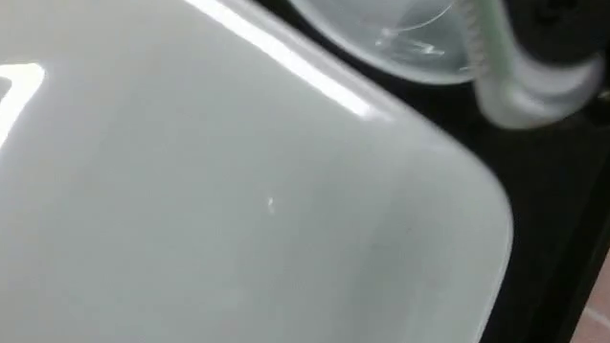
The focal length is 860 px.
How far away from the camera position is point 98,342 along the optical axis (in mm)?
280

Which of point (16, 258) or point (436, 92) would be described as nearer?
point (16, 258)

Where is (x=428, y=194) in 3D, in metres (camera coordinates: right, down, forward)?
(0.046, 0.009, 0.335)

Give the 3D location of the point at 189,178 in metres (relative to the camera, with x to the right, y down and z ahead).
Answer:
(-0.042, 0.002, 0.309)

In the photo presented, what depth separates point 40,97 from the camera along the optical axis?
0.974 feet

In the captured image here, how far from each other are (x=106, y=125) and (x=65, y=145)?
0.016 meters

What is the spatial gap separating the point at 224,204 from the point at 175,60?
0.056 metres

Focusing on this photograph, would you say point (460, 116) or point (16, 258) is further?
point (460, 116)

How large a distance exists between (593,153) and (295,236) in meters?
0.140

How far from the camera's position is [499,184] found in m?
0.354

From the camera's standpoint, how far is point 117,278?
289 mm

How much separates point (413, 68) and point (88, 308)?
15.4 cm

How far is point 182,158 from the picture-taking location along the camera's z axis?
0.310 meters

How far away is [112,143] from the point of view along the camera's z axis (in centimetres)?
30.2

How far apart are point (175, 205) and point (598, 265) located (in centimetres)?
17.5

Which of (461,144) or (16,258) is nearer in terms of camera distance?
(16,258)

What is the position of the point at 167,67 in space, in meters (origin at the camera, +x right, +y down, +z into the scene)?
(-0.050, -0.038, 0.317)

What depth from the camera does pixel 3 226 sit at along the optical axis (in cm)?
28.0

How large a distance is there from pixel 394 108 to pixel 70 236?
13.2 centimetres

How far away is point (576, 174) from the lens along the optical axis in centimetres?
37.3

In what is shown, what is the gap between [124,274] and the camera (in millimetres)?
290
